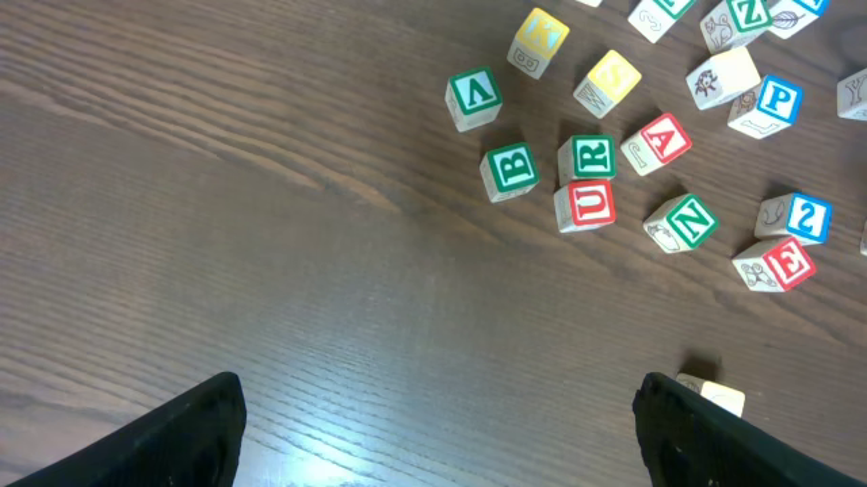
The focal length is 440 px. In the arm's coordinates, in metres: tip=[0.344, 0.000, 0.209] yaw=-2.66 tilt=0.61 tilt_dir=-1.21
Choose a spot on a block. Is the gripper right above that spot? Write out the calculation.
Block: pixel (766, 108)
Where the gripper would land: (409, 337)
Error right in the image ≈ 0.253 m
Error up in the image ≈ 0.163 m
Image right, in the arm's axes = (cos(yaw), sin(yaw)) = (cos(-2.66), sin(-2.66)) = (-0.886, -0.463)
Image up, in the arm's axes = (-sin(yaw), cos(yaw)) = (0.463, -0.886)
Move = error right × image right + error up × image up = 0.253 × (-0.886, -0.463) + 0.163 × (0.463, -0.886) = (-0.149, -0.262) m
Goal = tip + move = (0.344, 0.000) + (-0.149, -0.262) = (0.195, -0.262) m
Distance to move = √((-0.149)² + (-0.262)²) = 0.301 m
Lined up (within 0.02 m)? 0.301 ≥ 0.02, so no
